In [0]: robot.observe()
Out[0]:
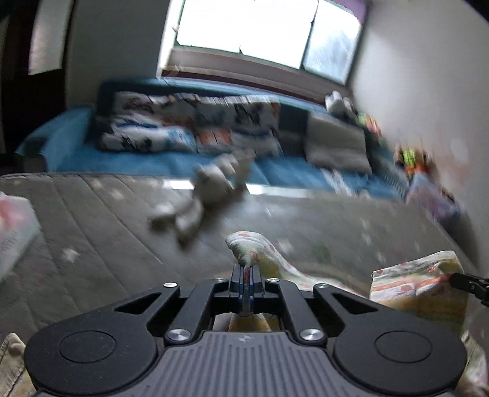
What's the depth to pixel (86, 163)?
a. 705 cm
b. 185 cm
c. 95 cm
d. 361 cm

c

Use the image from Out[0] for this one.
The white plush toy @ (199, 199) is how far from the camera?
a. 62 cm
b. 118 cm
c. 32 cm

c

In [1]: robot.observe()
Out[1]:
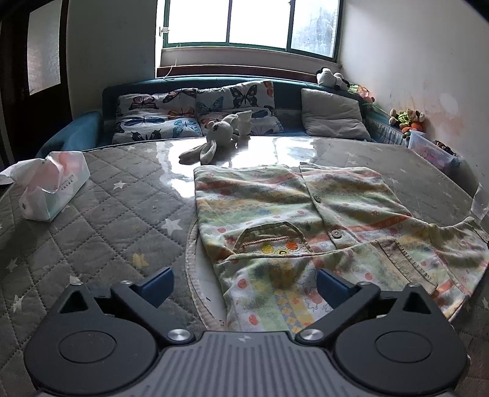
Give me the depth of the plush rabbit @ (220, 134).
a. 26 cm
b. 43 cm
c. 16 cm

b

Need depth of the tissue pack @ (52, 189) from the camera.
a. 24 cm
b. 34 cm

a

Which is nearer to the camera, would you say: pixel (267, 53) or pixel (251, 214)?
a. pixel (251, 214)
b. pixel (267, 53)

a

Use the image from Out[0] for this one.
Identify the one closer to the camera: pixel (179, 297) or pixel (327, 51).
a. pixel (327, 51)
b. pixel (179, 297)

b

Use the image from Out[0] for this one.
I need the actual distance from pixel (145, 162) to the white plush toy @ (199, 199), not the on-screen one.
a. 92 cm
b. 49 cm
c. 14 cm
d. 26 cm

a

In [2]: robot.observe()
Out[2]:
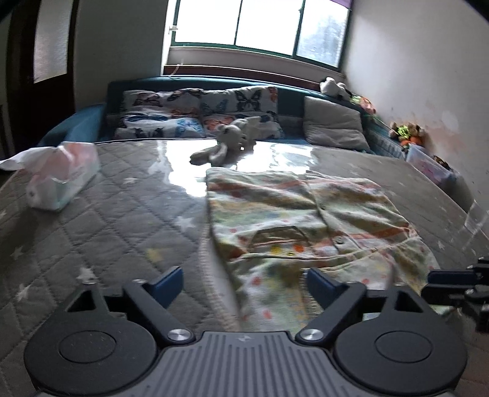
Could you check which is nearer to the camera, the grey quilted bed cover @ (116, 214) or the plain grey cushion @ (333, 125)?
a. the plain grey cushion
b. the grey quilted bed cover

b

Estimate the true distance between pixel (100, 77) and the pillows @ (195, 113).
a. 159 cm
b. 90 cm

b

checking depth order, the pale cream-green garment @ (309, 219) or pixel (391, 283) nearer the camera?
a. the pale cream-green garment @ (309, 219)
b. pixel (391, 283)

b

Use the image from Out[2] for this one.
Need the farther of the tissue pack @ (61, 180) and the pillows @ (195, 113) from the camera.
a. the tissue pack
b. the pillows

b

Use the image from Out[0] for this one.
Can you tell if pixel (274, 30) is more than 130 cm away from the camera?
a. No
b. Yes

b

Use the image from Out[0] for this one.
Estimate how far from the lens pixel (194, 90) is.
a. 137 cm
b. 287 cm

a

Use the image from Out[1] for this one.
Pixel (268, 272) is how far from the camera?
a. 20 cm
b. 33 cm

a

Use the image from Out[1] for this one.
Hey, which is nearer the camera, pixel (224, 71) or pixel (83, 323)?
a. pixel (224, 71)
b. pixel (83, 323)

b

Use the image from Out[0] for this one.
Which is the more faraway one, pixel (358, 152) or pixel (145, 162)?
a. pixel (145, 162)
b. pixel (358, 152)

b

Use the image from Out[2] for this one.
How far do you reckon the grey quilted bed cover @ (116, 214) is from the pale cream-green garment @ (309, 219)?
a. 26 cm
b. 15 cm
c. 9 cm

a

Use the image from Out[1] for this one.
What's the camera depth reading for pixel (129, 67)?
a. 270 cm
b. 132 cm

b

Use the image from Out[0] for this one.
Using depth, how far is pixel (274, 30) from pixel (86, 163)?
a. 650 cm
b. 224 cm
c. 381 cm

b

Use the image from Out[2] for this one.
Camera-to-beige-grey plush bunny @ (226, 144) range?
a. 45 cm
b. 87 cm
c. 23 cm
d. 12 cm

a

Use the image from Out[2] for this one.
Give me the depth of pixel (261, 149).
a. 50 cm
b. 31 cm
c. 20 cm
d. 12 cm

a

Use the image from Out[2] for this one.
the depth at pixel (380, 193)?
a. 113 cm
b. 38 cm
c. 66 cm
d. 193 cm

b

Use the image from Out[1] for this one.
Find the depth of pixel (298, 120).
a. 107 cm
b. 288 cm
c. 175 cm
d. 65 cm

c

